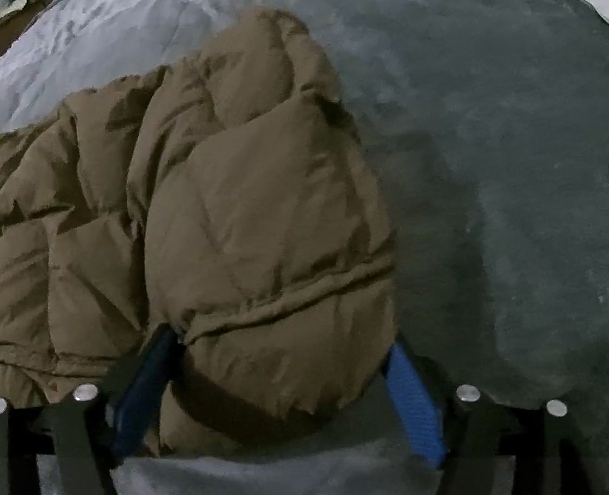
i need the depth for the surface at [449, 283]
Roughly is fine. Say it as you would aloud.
Twenty-three centimetres.
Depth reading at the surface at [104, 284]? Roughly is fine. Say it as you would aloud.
Fourteen centimetres.
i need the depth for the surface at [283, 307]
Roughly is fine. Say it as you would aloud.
Ten centimetres.
